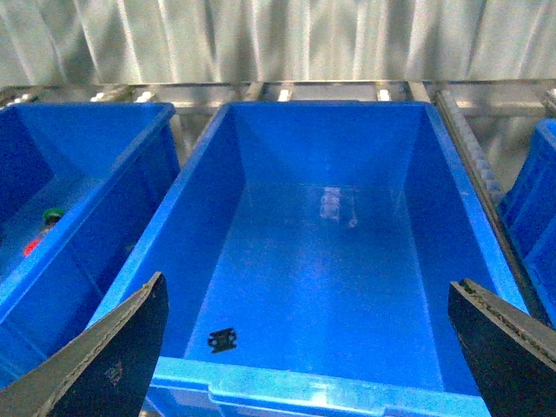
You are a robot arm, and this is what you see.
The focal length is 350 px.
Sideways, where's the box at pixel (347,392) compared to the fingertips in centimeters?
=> Right: 3.8 centimetres
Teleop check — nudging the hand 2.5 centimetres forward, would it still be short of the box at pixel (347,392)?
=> Yes
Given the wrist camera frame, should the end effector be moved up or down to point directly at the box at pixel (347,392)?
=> Down
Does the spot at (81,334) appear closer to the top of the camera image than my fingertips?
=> No
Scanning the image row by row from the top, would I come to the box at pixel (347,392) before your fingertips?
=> No
